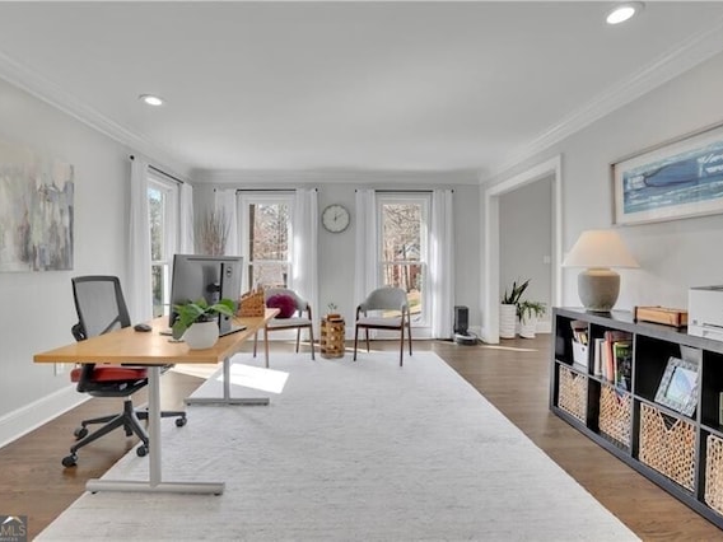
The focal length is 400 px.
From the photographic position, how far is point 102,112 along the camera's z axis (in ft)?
10.3

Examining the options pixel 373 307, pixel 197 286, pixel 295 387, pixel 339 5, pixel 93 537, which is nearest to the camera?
pixel 93 537

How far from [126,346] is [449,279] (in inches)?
172

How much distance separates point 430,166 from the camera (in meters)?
5.03

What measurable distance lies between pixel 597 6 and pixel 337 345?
3609mm

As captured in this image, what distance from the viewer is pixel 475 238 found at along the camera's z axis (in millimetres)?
5660

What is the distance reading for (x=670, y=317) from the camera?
6.87ft

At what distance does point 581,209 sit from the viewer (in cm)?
323

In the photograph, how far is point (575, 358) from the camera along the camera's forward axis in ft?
9.30

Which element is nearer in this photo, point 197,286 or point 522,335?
point 197,286

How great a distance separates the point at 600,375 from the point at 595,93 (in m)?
1.96

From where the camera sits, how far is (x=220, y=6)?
185 centimetres

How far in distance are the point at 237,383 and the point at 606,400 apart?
9.25 feet

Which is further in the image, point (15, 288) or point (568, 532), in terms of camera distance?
point (15, 288)

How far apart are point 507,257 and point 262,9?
5.10m

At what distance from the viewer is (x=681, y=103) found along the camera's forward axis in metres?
2.34

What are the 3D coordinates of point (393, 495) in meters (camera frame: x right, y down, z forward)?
(0.15, 1.05, 1.84)

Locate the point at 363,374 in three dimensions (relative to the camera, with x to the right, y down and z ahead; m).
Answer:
(0.02, 1.00, 3.82)

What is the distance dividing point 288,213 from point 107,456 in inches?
149

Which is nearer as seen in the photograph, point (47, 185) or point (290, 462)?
point (290, 462)

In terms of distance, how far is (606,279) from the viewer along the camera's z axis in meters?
2.62

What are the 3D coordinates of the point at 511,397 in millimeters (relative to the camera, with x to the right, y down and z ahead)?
(1213, 1029, 3235)

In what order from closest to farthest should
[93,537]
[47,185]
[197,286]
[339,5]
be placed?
1. [93,537]
2. [339,5]
3. [197,286]
4. [47,185]
